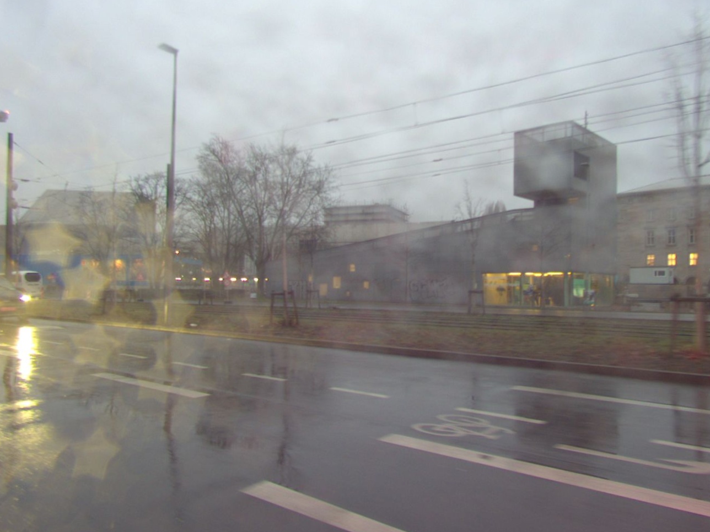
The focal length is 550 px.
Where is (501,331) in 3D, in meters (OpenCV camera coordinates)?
(3.88, 1.68, 14.44)

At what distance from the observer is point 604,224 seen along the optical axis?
4439cm

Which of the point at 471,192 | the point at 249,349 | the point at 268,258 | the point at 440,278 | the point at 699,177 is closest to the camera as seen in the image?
the point at 699,177

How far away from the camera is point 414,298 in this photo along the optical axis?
49.8 metres

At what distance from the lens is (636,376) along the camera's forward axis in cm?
792

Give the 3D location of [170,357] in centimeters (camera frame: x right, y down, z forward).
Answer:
(-580, 281, 1749)

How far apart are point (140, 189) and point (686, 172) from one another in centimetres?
7249

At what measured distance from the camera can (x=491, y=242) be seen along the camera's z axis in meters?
44.3

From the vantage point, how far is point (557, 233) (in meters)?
40.5

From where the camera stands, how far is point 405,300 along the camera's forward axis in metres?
43.1

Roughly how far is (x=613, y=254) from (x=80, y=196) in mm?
63425

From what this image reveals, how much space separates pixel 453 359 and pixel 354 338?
12.0 ft

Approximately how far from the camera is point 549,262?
4083cm

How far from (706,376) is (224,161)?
202 feet

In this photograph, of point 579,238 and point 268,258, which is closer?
point 579,238

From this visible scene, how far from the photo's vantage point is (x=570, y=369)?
851 cm

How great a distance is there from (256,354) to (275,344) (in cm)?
194

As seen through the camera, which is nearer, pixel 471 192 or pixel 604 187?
pixel 471 192

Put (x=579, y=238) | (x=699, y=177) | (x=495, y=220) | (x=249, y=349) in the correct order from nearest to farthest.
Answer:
1. (x=699, y=177)
2. (x=249, y=349)
3. (x=579, y=238)
4. (x=495, y=220)

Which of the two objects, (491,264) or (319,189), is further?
(319,189)

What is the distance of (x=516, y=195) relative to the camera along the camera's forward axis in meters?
42.9

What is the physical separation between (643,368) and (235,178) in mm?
59105

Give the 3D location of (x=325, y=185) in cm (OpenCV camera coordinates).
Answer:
(-399, -1081, 7665)
